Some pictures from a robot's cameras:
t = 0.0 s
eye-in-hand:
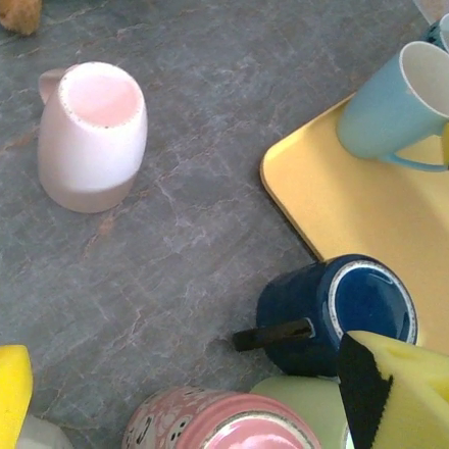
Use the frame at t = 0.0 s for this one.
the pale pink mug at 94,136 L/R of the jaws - left
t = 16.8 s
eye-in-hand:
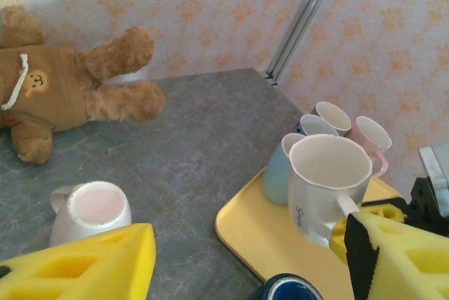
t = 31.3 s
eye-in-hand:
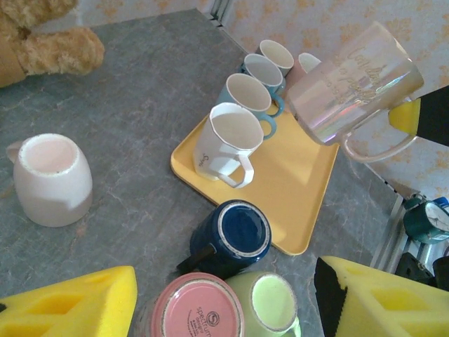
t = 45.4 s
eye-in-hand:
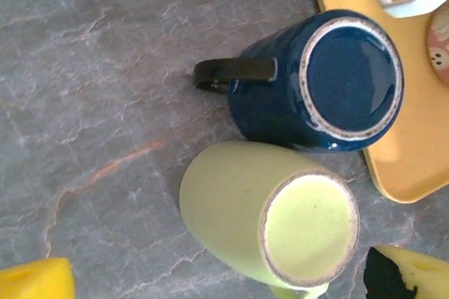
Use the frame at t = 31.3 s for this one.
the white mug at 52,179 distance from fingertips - 24 cm
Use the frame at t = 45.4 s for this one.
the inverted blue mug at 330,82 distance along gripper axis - 13 cm
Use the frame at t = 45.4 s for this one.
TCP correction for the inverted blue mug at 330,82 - 6 cm to the right / 1 cm up
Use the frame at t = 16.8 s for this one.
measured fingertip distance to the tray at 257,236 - 40 cm
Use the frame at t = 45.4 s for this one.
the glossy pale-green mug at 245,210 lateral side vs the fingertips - right
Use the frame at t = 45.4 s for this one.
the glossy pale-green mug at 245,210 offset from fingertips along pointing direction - 7 cm
